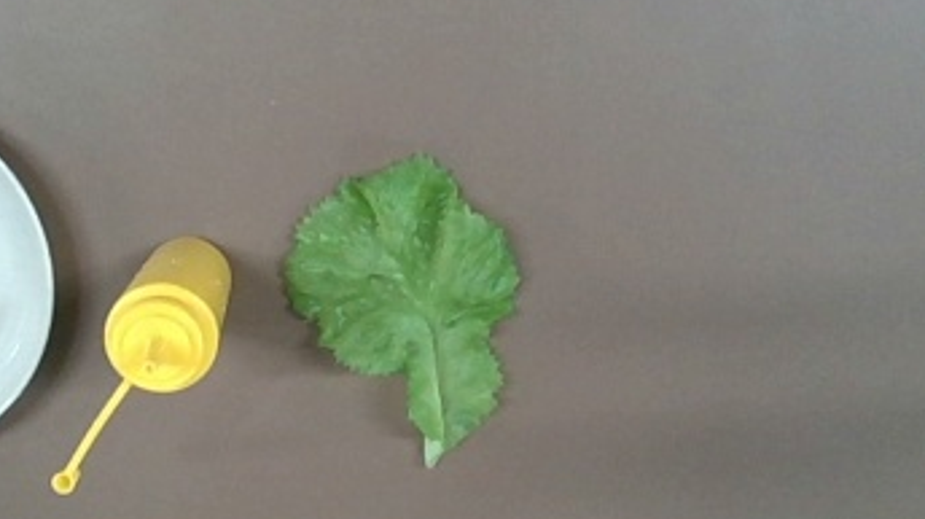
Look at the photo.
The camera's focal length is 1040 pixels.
Which sits in front relative to the camera, the leaf or the yellow squeeze bottle?
yellow squeeze bottle
Determine whether the leaf is narrower than 9 cm. (yes/no)
No.
